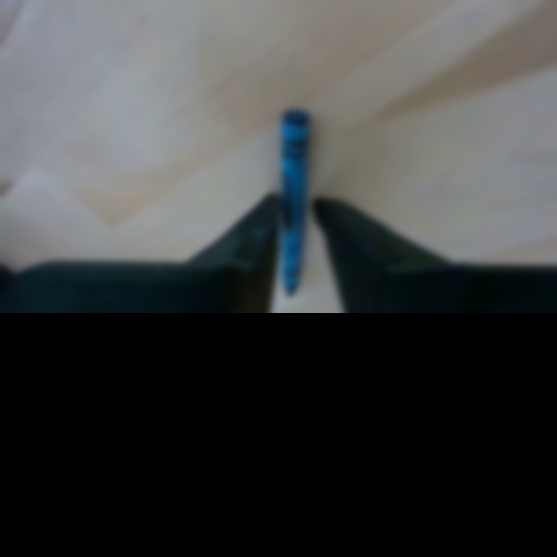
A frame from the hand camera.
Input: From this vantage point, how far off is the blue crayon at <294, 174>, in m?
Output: That's 0.091 m.
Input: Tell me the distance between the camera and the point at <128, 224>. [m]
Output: Roughly 0.130 m.
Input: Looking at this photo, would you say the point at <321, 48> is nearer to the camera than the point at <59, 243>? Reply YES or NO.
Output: YES.
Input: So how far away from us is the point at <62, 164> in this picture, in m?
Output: About 0.117 m.
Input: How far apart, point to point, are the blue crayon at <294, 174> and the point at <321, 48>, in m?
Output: Just about 0.039 m.
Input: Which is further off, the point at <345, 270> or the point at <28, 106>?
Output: The point at <28, 106> is farther.
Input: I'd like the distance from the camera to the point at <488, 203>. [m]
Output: About 0.094 m.
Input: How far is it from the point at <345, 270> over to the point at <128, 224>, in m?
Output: 0.101 m
